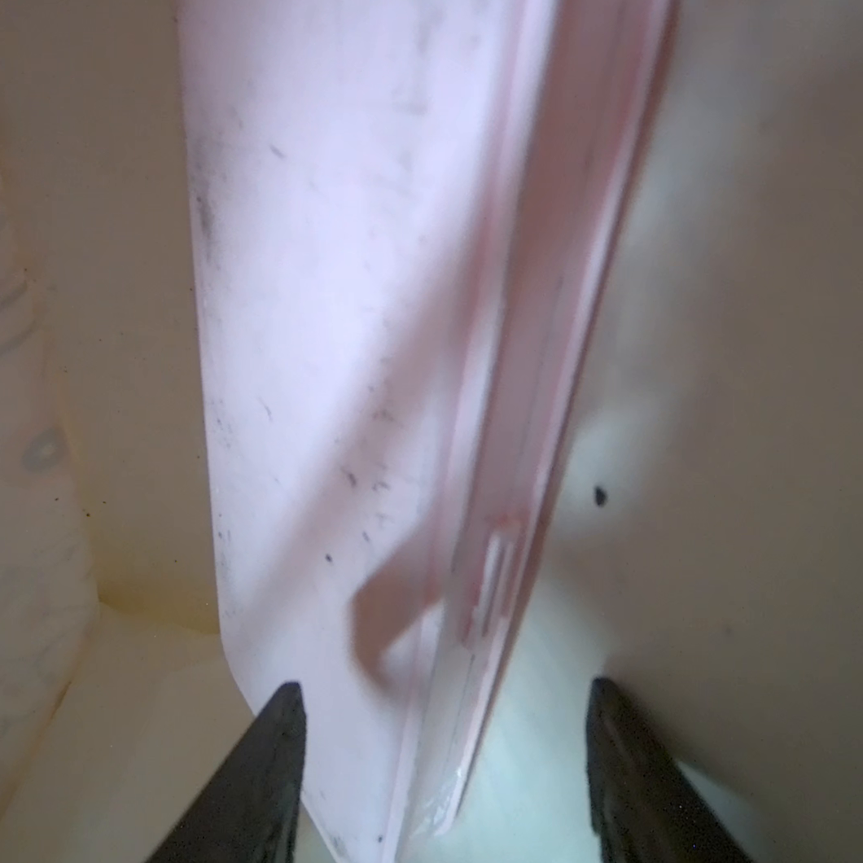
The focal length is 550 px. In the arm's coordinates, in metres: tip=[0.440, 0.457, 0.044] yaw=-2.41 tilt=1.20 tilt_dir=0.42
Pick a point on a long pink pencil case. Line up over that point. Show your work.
Long pink pencil case: at (418, 78)
Where the gripper would land: (556, 686)
Offset right in the picture ≈ 0.017 m (measured parallel to the ground, though from here the point appears left of the landing spot)
Offset up in the picture ≈ 0.089 m
Picture right, in the arm's axes = (cos(yaw), sin(yaw)) = (cos(-2.41), sin(-2.41)) = (-0.744, -0.668)
Picture up, in the arm's axes = (-sin(yaw), cos(yaw)) = (0.668, -0.744)
Move = offset right * picture right + offset up * picture up = 0.017 * (-0.744, -0.668) + 0.089 * (0.668, -0.744) = (0.047, -0.078) m
Goal = tip + move = (0.440, 0.457) + (0.047, -0.078) = (0.487, 0.379) m
Length of the move = sqrt(0.047^2 + (-0.078)^2) = 0.091 m
Lined up before the move (within 0.02 m)? 0.091 >= 0.02, so no
